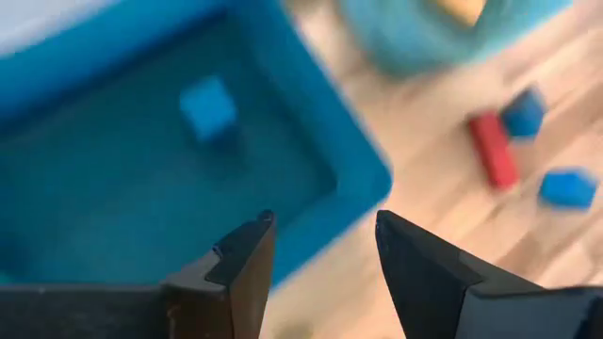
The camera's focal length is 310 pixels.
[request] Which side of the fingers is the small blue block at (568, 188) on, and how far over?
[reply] 241 mm to the right
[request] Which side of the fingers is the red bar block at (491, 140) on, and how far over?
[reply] 164 mm to the right
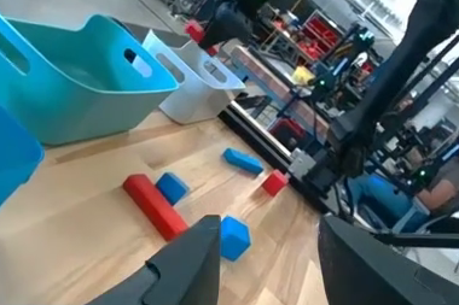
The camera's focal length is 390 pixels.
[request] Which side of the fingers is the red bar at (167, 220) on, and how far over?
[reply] 80 mm to the left
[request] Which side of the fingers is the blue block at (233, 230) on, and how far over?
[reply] 18 mm to the left
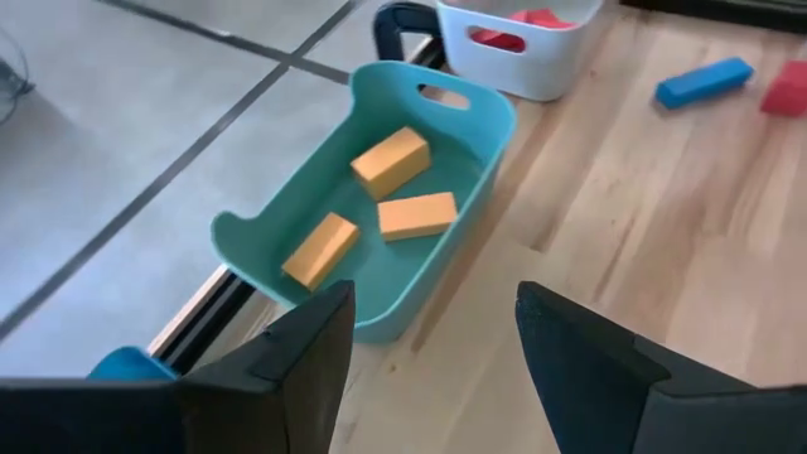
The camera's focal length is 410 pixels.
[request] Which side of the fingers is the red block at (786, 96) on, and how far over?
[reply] 299 mm to the right
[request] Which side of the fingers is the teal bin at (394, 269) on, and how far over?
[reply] 20 mm to the left
